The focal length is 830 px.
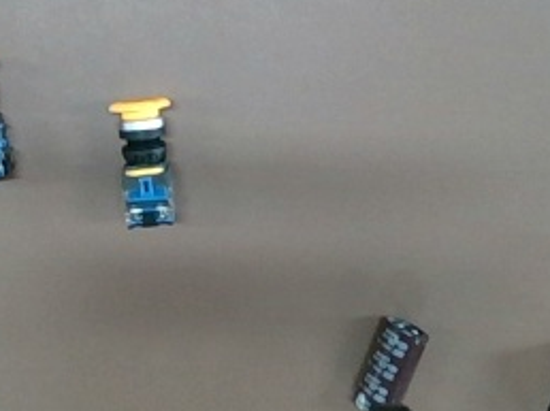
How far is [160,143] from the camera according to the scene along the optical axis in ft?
1.689

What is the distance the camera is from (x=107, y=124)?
52.8 cm

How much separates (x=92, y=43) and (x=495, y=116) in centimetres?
26.6

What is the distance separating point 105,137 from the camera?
53.0 cm

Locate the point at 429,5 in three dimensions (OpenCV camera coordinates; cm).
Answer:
(9.8, -12.9, 53.2)

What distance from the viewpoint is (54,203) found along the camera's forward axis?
1.759 ft

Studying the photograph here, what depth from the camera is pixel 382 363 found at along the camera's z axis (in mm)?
559

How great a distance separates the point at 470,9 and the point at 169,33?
194 mm

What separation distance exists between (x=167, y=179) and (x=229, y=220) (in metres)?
0.059

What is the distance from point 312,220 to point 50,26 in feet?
0.700

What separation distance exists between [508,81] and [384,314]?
0.571 feet

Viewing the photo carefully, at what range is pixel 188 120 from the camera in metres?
0.533

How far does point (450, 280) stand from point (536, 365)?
86 millimetres

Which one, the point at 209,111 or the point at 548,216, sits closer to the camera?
the point at 209,111

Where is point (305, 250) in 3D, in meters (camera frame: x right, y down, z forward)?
(0.019, 0.029, 0.560)

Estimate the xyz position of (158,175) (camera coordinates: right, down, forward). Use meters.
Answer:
(-0.072, -0.019, 0.506)

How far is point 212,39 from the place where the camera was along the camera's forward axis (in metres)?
0.523

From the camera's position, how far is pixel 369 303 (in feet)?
1.879

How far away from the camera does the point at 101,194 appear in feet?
1.765
